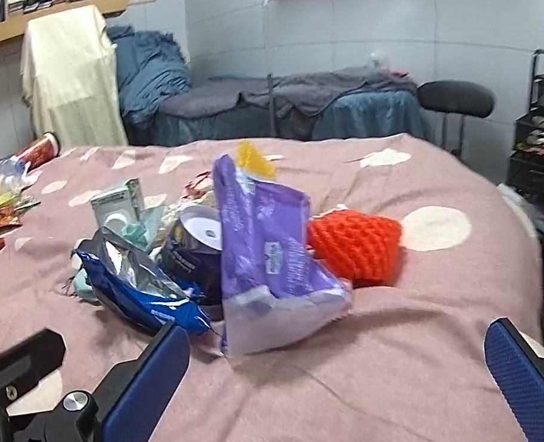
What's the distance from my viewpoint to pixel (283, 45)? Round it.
199 cm.
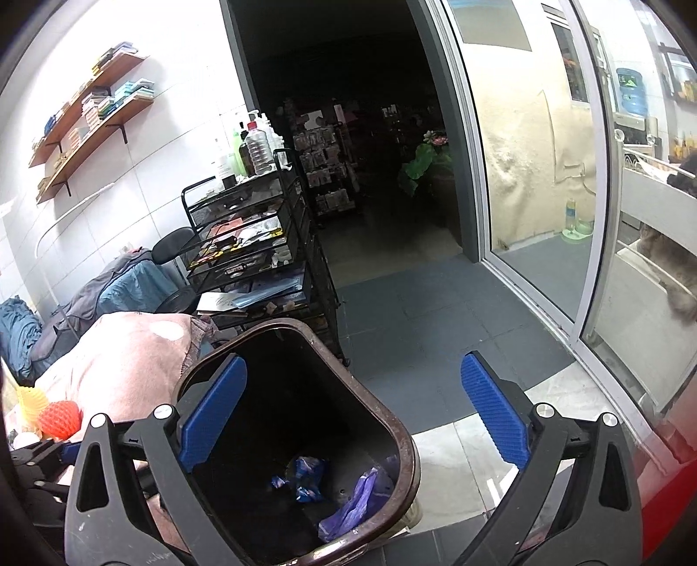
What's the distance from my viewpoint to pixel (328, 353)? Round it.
28 cm.
